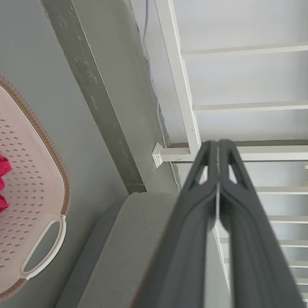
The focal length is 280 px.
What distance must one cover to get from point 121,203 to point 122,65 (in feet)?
1.33

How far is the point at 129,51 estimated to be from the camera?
885 millimetres

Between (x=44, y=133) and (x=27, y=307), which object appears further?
(x=27, y=307)

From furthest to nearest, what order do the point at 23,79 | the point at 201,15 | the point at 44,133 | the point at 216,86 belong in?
the point at 216,86
the point at 201,15
the point at 23,79
the point at 44,133

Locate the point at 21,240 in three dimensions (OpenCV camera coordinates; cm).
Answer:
(-21.0, 13.9, 49.4)

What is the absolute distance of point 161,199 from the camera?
76.0cm

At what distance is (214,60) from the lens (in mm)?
988

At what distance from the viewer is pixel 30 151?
498 mm

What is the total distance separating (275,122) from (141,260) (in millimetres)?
744

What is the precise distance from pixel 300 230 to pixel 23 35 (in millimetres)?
1296

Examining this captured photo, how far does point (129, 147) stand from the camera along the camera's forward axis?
34.80 inches

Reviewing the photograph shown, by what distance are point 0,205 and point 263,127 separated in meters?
0.91

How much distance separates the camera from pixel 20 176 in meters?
0.53

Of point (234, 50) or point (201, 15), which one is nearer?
point (234, 50)

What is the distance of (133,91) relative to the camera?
2.996 feet

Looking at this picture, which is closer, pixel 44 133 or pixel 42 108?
pixel 44 133

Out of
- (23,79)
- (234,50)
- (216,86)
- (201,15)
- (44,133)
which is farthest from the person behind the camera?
(216,86)

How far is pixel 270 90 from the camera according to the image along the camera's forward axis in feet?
3.30

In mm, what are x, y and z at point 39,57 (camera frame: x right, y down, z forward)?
(-251, -215, 647)

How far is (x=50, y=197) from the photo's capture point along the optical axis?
0.53 m

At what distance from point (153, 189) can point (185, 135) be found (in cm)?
29.9

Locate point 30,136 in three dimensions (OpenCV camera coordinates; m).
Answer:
(-0.193, -0.028, 0.474)

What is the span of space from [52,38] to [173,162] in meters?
0.76
